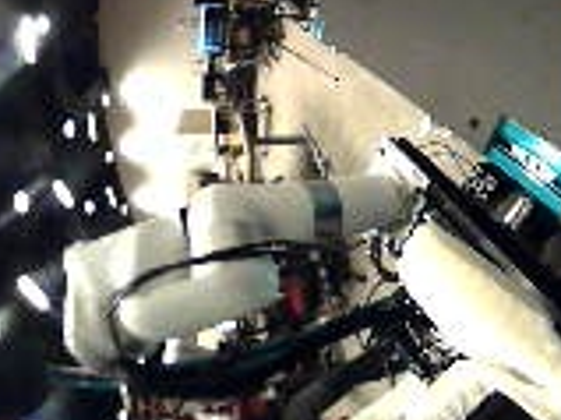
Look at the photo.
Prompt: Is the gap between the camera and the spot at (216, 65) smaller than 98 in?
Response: Nope.

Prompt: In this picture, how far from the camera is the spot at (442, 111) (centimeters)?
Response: 22.7 cm.

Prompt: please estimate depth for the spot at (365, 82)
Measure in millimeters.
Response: 1625 mm.

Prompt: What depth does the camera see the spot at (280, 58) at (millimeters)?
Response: 3547 mm.

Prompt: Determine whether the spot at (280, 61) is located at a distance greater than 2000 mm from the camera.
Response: Yep.

